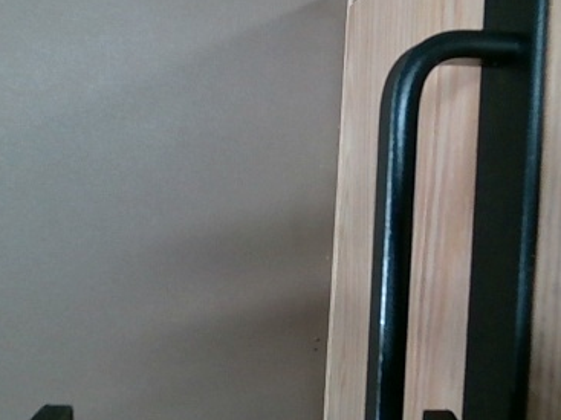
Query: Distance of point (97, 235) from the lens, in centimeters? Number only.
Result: 38.7
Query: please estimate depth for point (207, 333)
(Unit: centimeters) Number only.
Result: 40.4
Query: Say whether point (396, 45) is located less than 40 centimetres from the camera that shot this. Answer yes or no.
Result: Yes.
